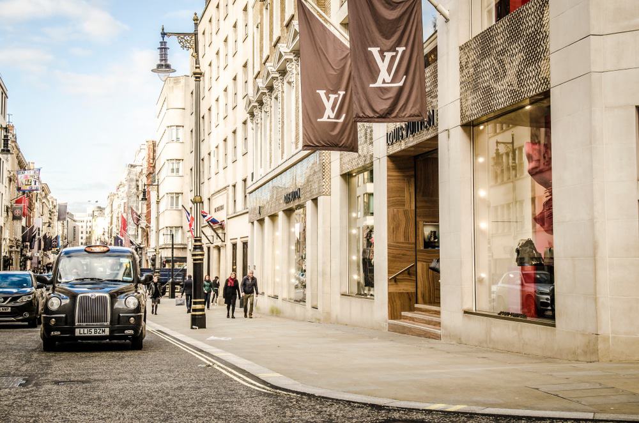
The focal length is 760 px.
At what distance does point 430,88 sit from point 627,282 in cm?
747

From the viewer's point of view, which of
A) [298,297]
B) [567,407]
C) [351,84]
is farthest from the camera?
[298,297]

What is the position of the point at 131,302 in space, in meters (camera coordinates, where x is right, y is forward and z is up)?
(-3.74, 15.09, -1.82)

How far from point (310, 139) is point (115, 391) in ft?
29.9

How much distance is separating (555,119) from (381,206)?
809cm

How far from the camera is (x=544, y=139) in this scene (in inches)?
516

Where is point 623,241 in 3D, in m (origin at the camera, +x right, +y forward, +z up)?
(4.45, 11.06, -0.43)

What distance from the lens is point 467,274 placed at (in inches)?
607

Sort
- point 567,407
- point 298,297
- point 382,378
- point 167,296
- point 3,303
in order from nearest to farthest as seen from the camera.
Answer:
point 567,407 → point 382,378 → point 3,303 → point 298,297 → point 167,296

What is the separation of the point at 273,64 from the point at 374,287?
47.5 ft

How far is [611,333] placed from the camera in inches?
431

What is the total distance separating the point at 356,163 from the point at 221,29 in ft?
98.1

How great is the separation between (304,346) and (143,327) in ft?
11.0

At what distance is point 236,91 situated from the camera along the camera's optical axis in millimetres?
44844

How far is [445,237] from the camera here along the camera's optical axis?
52.9 ft

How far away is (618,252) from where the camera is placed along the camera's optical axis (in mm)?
11055

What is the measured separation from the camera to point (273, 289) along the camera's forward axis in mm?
33406

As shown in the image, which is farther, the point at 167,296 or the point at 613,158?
the point at 167,296

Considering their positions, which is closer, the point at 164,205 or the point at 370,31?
the point at 370,31

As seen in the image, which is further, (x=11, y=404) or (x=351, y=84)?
(x=351, y=84)

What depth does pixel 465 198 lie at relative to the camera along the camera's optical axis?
50.6ft

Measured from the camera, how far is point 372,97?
579 inches

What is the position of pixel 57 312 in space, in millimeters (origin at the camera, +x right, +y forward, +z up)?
(-5051, 14602, -1943)
